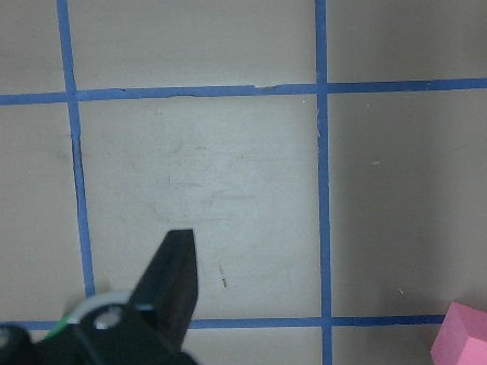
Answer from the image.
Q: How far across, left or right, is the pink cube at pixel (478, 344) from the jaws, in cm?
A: Something like 13.2 cm right.
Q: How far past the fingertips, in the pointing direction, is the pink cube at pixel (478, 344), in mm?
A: Approx. 258 mm.
